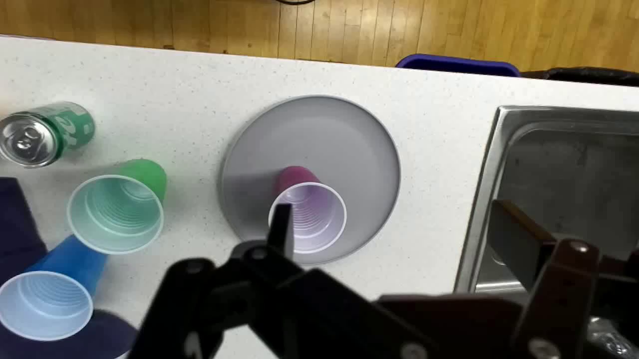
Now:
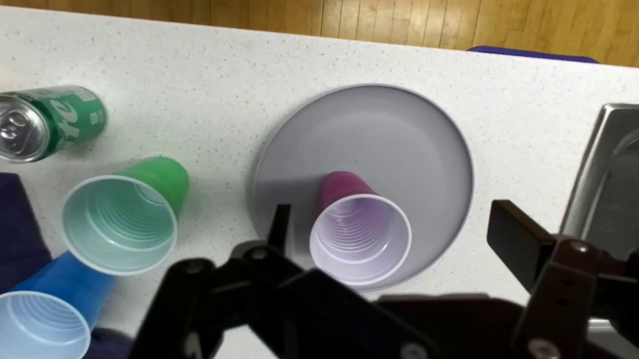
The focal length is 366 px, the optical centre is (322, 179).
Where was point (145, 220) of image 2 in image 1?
[132, 211]
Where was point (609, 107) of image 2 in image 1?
[502, 109]
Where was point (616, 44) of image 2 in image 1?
[541, 46]
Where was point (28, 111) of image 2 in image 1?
[39, 127]
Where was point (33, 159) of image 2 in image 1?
[44, 164]
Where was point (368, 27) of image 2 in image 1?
[323, 32]
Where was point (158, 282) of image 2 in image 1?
[142, 266]
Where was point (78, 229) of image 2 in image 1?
[80, 218]
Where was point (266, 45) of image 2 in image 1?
[228, 65]
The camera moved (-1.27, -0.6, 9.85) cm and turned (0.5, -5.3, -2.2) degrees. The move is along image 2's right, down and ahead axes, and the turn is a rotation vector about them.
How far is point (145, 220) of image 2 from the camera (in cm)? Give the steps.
Same point in image 1: (132, 211)
Lens distortion: small
With the camera's turn undone = (132, 211) rotated by (-0.5, 5.3, 2.2) degrees = (172, 206)
Shift in x = 172 − 145 = 27 px
Pixels from centre = 172 − 322 = -150 px
Depth = (focal length × move right − pixels from centre × move ahead) ÷ shift = (366 × (-1.27) − (-150) × 9.85) ÷ 27 = (-464.82 − (-1477.5)) ÷ 27 = 1012.68 ÷ 27 = 37.5 cm
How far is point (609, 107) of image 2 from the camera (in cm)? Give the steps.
Same point in image 1: (502, 109)
Lens distortion: small
With the camera's turn undone = (502, 109) rotated by (-0.5, 5.3, 2.2) degrees = (549, 117)
Shift in x = 549 − 609 = -60 px
Pixels from centre = 549 − 322 = 227 px
Depth = (focal length × move right − pixels from centre × move ahead) ÷ shift = (366 × (-1.27) − 227 × 9.85) ÷ (-60) = (-464.82 − 2235.95) ÷ (-60) = -2700.77 ÷ (-60) = 45.0 cm
